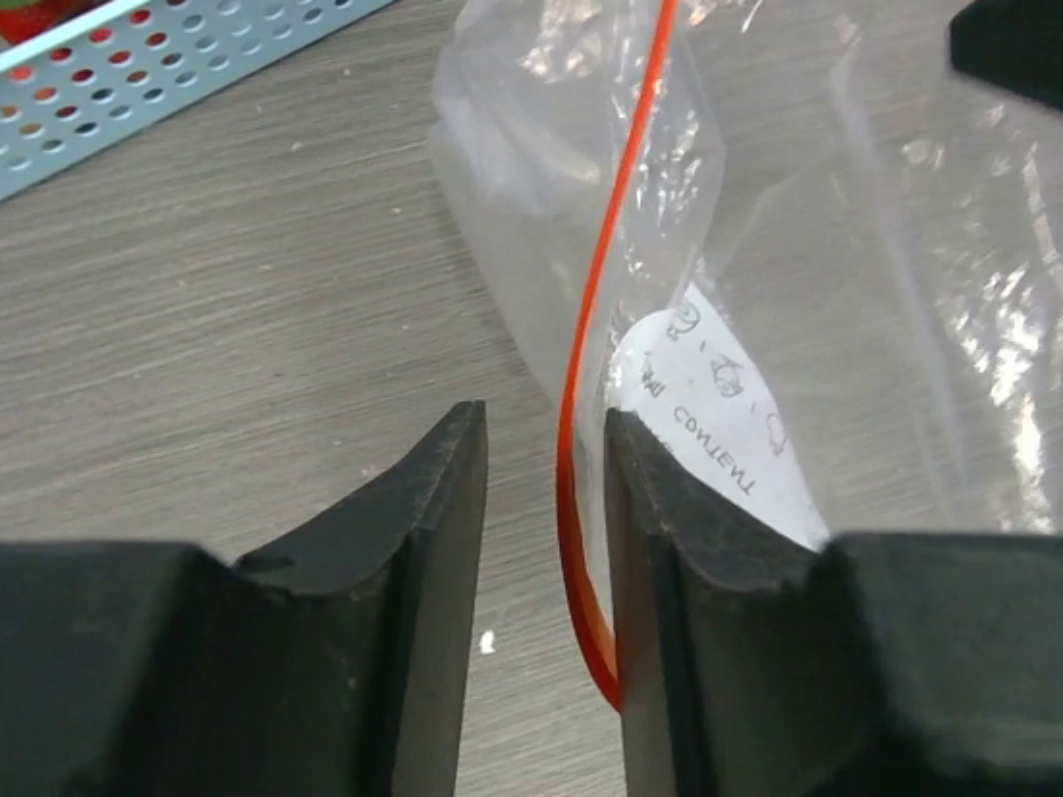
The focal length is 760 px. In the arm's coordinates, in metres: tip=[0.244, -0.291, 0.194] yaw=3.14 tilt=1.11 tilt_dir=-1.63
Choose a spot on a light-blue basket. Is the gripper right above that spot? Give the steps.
Light-blue basket: pixel (60, 97)
Going straight down, the gripper lands at: (497, 468)
Offset right in the picture: about -0.168 m
Offset up in the picture: about 0.131 m
Picture right, in the arm's axes = (cos(yaw), sin(yaw)) = (cos(3.14), sin(3.14)) = (-1.000, 0.002)
Picture up, in the arm's axes = (-sin(yaw), cos(yaw)) = (-0.002, -1.000)
Move = offset right * picture right + offset up * picture up = -0.168 * (-1.000, 0.002) + 0.131 * (-0.002, -1.000) = (0.168, -0.131) m
Goal = tip + move = (0.244, -0.291) + (0.168, -0.131) = (0.412, -0.422) m
Distance to move = sqrt(0.168^2 + (-0.131)^2) = 0.213 m
Lined up (within 0.02 m)? 0.213 >= 0.02, so no
